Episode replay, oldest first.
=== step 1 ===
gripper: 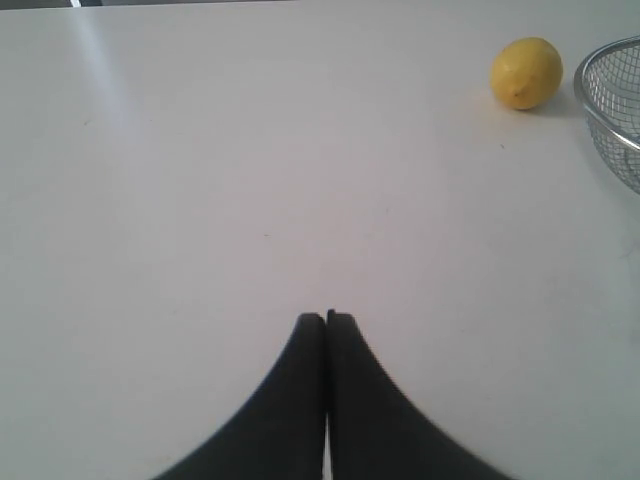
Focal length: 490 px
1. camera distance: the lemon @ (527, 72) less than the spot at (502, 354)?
no
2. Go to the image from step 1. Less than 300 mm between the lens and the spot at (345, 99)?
no
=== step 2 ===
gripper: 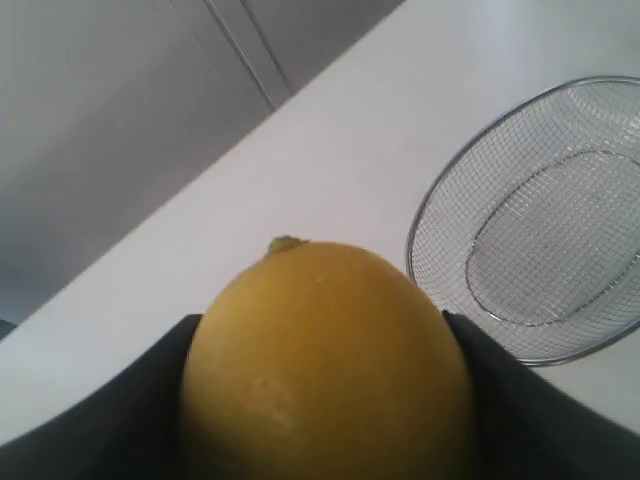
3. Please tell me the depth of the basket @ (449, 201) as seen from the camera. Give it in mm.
528
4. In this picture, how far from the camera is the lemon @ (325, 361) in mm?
84
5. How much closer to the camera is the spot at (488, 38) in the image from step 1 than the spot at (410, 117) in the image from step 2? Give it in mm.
92
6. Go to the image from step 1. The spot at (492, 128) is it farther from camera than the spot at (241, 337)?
yes
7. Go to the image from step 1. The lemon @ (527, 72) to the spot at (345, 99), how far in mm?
153
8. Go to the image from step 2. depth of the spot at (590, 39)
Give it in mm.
586
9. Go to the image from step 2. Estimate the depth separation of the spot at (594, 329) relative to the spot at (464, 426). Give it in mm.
329
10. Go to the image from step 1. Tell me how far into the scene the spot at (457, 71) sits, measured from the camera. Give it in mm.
478
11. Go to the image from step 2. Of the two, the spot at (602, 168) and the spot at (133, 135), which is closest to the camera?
spot at (602, 168)
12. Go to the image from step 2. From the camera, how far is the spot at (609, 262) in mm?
448
